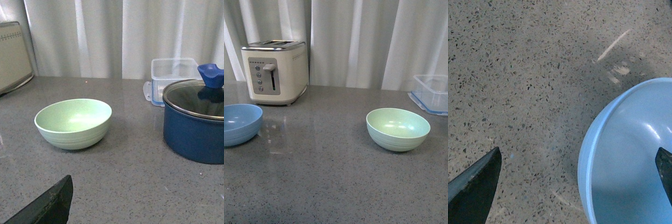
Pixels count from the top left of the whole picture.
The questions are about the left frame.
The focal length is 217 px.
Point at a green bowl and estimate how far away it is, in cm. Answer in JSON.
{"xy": [73, 122], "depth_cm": 44.2}
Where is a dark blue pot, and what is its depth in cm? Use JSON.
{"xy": [213, 127], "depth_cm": 30.9}
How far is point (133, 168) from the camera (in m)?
0.34
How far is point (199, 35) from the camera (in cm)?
64.8
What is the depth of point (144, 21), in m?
0.65
